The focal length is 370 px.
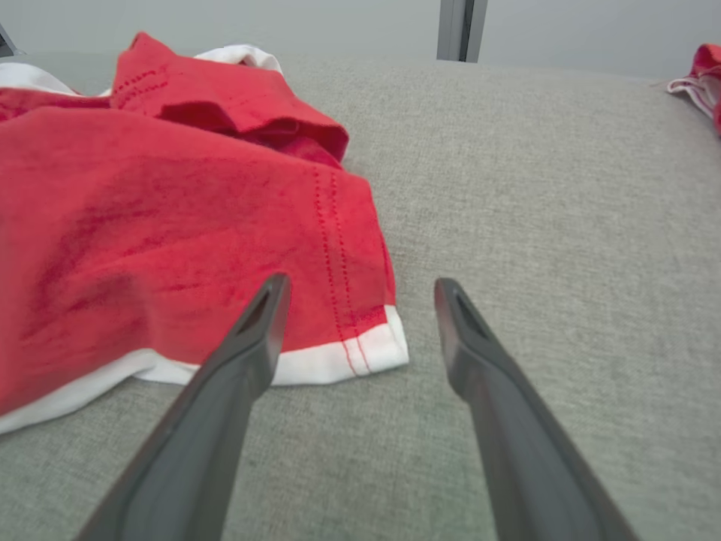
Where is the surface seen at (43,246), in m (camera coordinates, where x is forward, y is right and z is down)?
(0.097, -0.085, -0.007)

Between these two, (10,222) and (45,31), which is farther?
(45,31)

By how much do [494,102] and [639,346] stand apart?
178 millimetres

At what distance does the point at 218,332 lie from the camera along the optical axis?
0.114 m

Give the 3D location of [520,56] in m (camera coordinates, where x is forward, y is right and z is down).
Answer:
(0.522, 0.233, -0.313)

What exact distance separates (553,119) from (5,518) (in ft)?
0.987

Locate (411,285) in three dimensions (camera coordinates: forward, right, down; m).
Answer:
(0.142, 0.020, 0.005)

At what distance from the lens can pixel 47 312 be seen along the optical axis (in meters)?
0.103

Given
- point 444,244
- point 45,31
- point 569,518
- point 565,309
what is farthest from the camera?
point 45,31

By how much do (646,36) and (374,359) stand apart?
0.602 meters

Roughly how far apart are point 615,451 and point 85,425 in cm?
16.5

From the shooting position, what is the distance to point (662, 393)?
0.111 m

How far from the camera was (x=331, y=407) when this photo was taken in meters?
0.117

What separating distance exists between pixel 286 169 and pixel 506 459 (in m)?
0.091

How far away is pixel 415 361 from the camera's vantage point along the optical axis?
0.124m

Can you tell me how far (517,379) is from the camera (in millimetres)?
74

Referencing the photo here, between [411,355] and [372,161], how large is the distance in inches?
4.40

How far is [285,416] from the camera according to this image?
0.116m

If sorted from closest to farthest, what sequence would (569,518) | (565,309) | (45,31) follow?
(569,518) < (565,309) < (45,31)

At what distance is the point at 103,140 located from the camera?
9.9 cm

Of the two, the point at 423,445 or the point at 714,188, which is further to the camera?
the point at 714,188

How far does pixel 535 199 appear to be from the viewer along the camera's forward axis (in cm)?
16.8
